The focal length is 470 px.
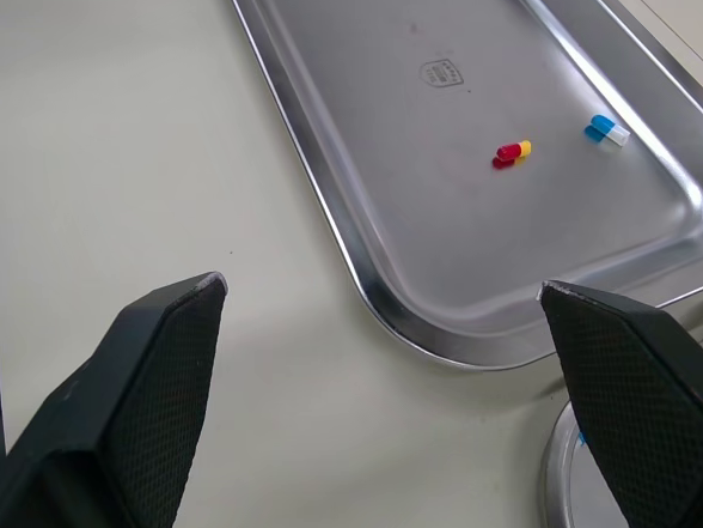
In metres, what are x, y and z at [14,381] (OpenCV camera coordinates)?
(-0.117, 0.041, 0.160)

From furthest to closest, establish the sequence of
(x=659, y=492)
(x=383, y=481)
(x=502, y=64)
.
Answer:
(x=502, y=64) → (x=383, y=481) → (x=659, y=492)

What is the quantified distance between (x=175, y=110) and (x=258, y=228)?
0.255 feet

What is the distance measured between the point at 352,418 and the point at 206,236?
0.094 m

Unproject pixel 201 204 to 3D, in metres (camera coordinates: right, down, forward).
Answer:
(-0.065, -0.026, 0.200)

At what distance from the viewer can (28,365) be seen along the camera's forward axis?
0.163 m

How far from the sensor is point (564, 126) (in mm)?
246

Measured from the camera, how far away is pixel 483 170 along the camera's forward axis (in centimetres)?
22.5

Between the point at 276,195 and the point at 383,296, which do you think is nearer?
the point at 383,296

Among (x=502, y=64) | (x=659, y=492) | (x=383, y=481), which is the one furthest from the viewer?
(x=502, y=64)

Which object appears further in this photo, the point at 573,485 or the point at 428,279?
the point at 428,279

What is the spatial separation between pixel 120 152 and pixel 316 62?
0.109 metres

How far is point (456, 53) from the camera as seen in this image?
262 millimetres

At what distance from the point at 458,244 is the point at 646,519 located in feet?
0.469

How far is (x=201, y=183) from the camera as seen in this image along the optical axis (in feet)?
0.670

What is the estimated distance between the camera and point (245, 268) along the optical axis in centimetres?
18.8

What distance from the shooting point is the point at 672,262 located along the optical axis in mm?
205

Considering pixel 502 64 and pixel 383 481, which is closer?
pixel 383 481

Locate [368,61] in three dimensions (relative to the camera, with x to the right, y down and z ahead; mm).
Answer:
(9, -110, 251)

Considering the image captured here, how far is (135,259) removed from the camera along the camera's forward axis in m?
0.185

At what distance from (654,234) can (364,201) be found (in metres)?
0.140

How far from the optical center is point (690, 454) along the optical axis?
61 mm
